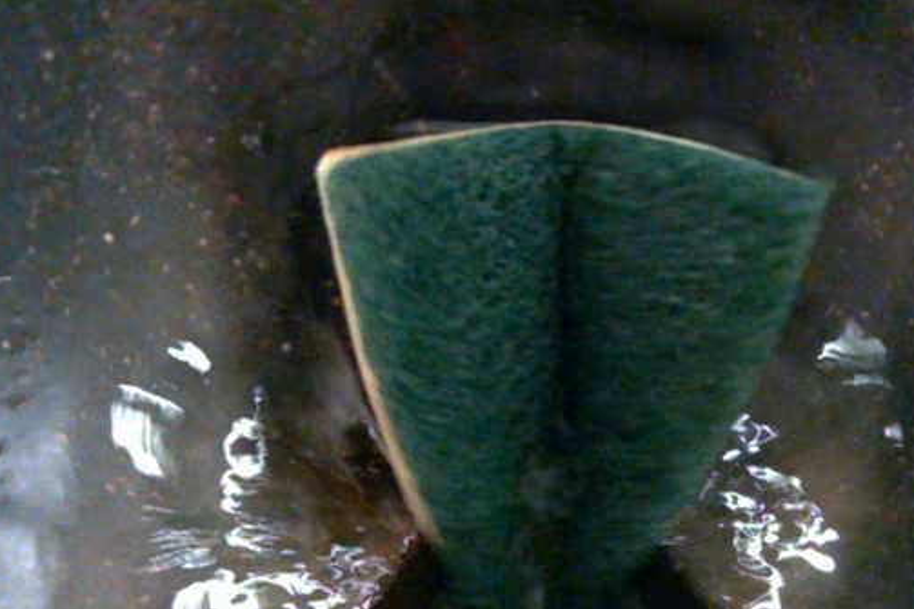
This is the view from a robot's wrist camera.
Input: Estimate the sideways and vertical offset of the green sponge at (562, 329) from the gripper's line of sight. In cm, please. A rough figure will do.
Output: 0 cm right, 3 cm up.
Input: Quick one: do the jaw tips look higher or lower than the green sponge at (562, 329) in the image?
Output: Lower.
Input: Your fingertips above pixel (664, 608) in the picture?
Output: Yes.
